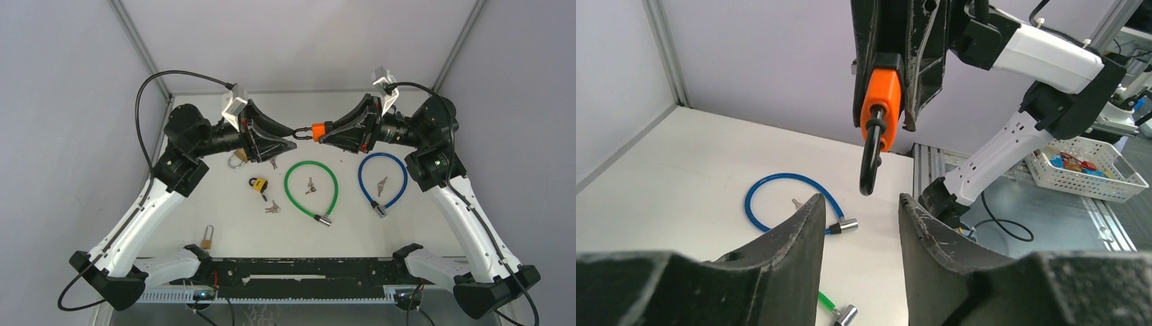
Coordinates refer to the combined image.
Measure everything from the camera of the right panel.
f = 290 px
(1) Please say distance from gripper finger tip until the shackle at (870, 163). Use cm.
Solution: 2.1
